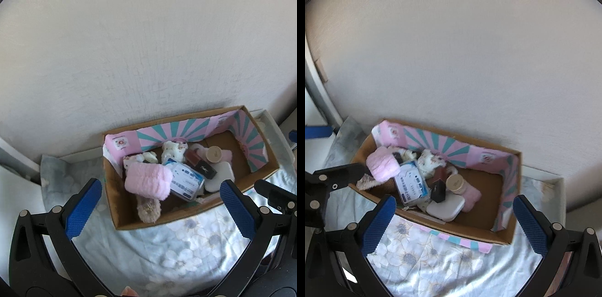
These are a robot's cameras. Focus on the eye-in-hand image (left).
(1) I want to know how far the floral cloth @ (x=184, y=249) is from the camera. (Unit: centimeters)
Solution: approximately 23.0 cm
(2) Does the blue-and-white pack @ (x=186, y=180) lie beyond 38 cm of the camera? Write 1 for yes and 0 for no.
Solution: 0
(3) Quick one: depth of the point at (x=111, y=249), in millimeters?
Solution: approximately 251 mm
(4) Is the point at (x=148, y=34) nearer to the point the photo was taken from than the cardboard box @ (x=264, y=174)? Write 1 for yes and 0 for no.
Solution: 1
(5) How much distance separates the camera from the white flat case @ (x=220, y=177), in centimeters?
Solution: approximately 24.4 cm
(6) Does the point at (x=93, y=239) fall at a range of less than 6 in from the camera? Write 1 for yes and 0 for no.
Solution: 0
